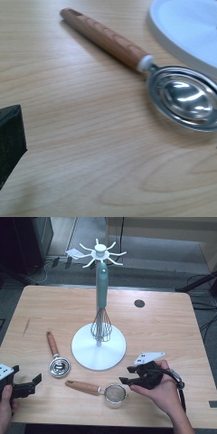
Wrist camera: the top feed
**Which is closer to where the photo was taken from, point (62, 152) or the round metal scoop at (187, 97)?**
point (62, 152)

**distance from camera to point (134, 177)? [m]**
approximately 0.126 meters

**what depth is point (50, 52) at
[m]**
approximately 0.186 meters

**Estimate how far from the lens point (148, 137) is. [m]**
approximately 0.147 meters

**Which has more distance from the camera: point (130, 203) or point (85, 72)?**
point (85, 72)

